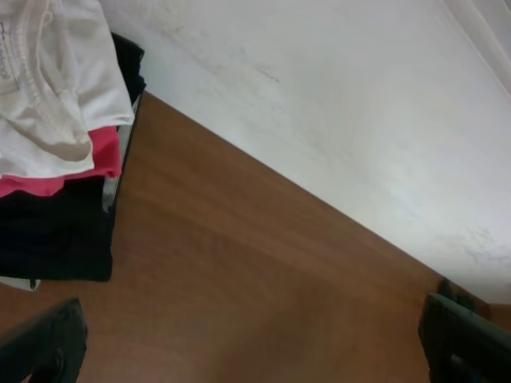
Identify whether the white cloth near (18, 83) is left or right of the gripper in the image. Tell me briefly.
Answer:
The white cloth near (18, 83)? left.
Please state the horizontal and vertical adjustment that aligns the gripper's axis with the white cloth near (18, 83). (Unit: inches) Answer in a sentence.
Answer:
Move the gripper 7.8 inches left and 1.1 inches up.
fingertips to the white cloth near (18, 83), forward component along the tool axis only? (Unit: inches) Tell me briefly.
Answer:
Close to 8.9 inches.
